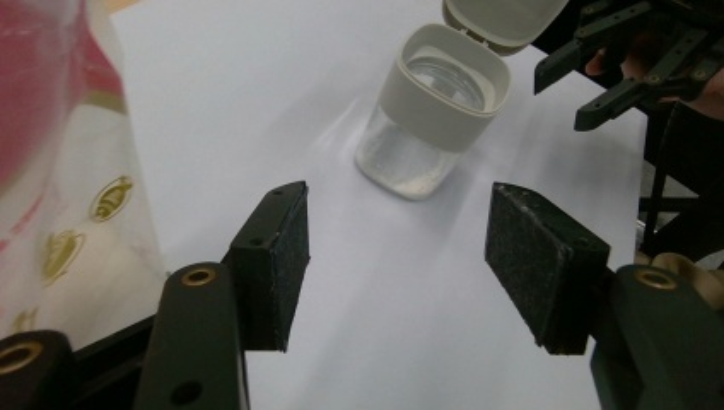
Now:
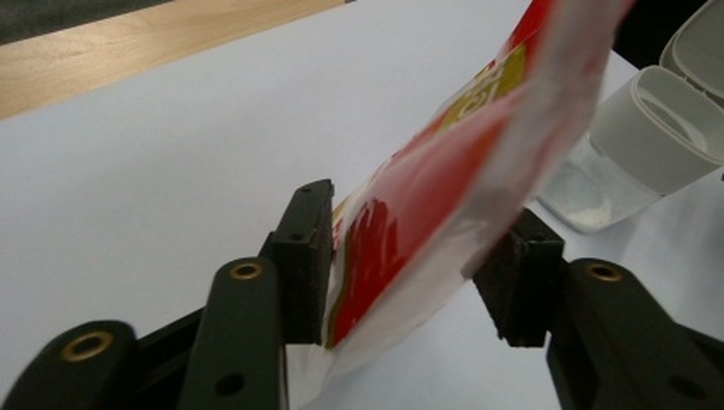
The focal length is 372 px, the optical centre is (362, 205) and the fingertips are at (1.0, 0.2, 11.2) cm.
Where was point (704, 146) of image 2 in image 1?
[493, 93]
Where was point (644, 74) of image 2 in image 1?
[415, 35]
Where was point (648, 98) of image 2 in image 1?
[437, 55]
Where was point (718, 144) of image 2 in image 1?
[500, 92]
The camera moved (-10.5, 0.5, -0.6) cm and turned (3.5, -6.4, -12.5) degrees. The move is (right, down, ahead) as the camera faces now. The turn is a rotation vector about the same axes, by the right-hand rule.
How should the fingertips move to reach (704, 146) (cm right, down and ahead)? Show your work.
Same point in image 1: (493, 93)
Lens distortion: small
Corrected for the turn = (493, 93) rotated by (-3.5, 6.4, 12.5) degrees = (559, 149)
Parallax in x = 559 − 704 = -145 px
Pixels from centre = 559 − 362 = 197 px
Depth = (focal length × move right − pixels from centre × move ahead) / parallax = (372 × (-10.5) − 197 × (-0.6)) / (-145) = (-3906 − (-118.2)) / (-145) = -3787.8 / (-145) = 26.1 cm
Right of the camera ≈ 24.3 cm
Down from the camera ≈ -4.2 cm
From the fingertips = (right, down, depth) − fingertips = (24.3, -4.2, 26.1) − (1.0, 0.2, 11.2) = (23.3, -4.4, 14.9) cm
Between the fingers? no
